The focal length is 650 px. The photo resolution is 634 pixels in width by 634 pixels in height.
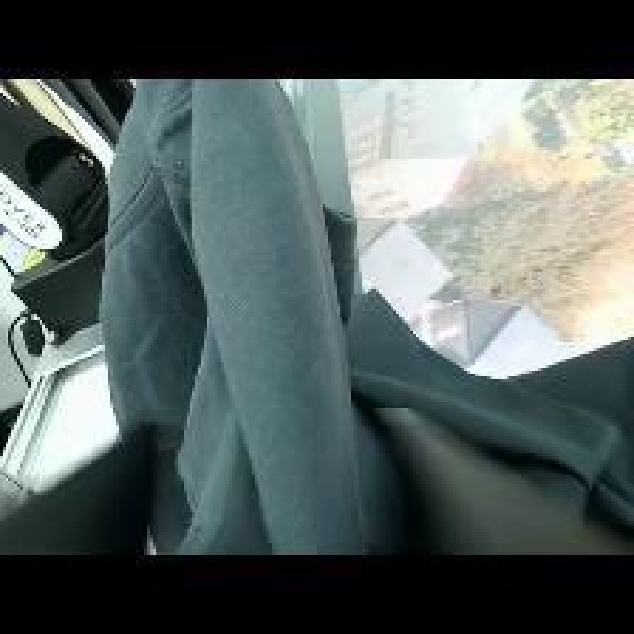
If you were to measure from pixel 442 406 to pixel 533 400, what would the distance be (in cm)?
4.9

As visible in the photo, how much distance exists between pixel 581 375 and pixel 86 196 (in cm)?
42.9

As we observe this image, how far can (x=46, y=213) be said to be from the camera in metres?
0.55

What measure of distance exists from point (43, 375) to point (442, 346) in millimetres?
423

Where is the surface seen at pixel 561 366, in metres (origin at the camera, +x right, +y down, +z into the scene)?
(0.164, 0.008, 0.373)

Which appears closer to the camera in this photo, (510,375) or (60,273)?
(510,375)

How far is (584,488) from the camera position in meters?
0.31

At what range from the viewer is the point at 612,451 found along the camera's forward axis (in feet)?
1.03

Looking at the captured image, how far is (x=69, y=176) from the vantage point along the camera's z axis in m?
0.56

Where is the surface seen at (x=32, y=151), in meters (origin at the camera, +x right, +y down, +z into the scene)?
(-0.202, -0.167, 0.542)

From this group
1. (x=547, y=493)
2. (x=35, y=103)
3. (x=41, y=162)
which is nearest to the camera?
(x=547, y=493)

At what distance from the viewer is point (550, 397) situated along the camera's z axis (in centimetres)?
35.9

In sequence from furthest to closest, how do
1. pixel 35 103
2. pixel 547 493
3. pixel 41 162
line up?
pixel 35 103 → pixel 41 162 → pixel 547 493

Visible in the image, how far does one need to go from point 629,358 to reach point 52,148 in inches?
18.50

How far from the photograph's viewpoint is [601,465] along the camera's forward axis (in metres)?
0.31

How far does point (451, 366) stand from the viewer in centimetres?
40.6

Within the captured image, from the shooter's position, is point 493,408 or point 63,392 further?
point 63,392

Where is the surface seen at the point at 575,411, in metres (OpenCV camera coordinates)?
(0.158, 0.031, 0.341)

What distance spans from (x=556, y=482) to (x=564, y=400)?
5.9 centimetres

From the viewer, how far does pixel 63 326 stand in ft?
2.23

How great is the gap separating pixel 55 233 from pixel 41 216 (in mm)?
19

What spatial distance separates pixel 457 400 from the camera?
0.37 m

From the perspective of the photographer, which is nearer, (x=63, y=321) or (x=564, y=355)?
(x=564, y=355)
